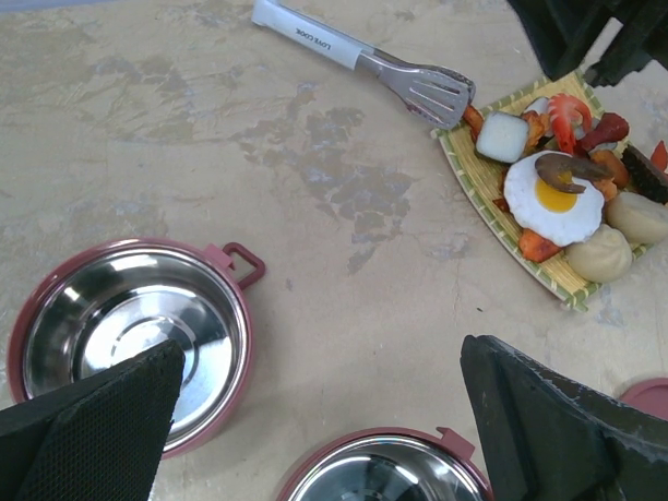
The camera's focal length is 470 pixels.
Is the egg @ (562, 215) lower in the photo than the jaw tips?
No.
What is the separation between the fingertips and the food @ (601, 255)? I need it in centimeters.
About 34.8 cm straight-line.
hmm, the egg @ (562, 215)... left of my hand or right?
Right, I think.
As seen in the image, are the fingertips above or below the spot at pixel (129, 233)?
In the image, the fingertips are below the spot at pixel (129, 233).
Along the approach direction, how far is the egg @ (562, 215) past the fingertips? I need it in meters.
0.228 m forward.
